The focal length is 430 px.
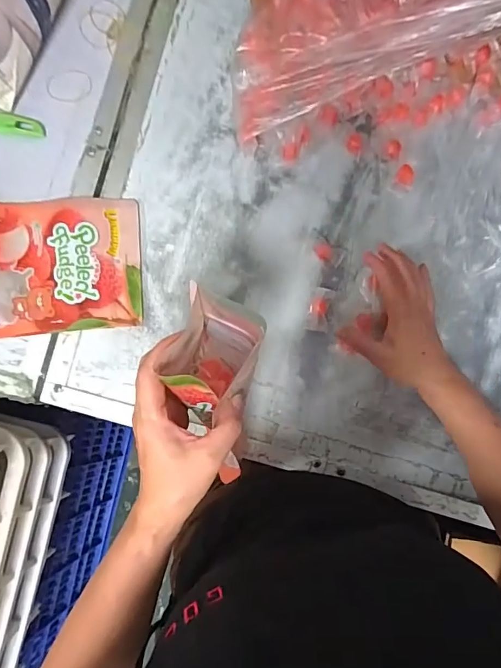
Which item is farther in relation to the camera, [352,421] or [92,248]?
[92,248]

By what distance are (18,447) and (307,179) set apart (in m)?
0.517

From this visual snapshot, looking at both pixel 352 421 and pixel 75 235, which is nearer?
pixel 352 421

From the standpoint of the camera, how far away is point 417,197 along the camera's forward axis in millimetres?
550

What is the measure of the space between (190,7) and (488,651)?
2.823 ft

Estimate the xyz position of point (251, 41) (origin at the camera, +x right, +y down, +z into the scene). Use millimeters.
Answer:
(6, -324, 549)

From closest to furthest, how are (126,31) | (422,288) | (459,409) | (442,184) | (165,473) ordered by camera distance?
(165,473)
(459,409)
(422,288)
(442,184)
(126,31)

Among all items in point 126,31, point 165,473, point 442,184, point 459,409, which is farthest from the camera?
point 126,31

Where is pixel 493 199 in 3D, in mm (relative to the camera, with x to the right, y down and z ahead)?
(304, -164, 539)

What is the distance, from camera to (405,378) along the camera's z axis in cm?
45.6

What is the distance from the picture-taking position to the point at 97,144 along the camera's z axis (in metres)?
0.606

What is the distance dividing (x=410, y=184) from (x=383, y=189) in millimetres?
34

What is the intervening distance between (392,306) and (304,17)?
13.78 inches

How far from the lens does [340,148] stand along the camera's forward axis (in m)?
0.572

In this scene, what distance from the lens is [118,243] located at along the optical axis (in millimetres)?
574

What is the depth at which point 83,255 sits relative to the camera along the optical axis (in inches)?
22.37

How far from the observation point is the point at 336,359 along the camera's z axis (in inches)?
20.52

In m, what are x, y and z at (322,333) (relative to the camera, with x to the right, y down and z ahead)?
(0.090, 0.002, 0.529)

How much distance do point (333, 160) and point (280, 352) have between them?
24.8 cm

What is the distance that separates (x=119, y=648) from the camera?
0.345m

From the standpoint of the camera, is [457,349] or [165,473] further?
[457,349]

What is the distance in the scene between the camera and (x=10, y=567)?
24.71 inches

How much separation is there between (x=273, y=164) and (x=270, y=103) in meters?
0.063
